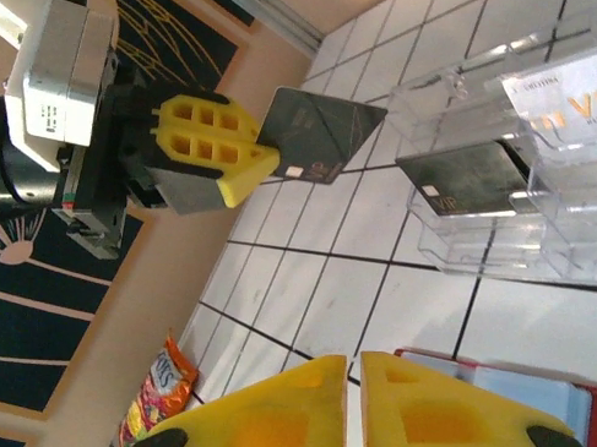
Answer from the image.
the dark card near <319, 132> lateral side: Left.
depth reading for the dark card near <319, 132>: 248 mm.
